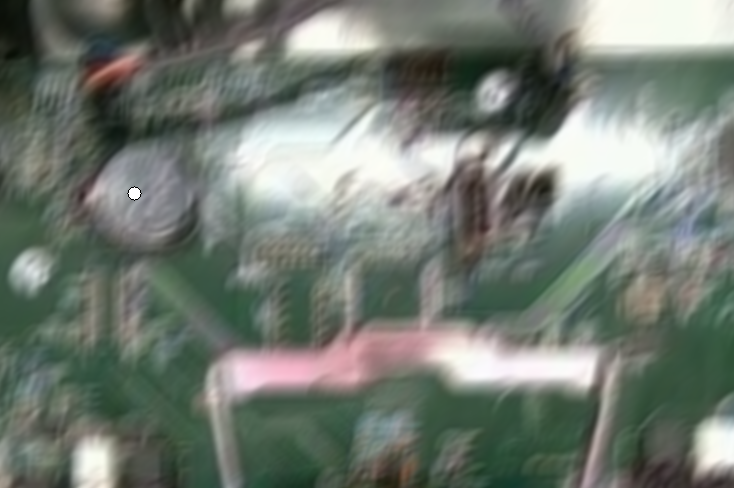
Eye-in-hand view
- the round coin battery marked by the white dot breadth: 23 mm
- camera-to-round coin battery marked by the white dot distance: 209 mm
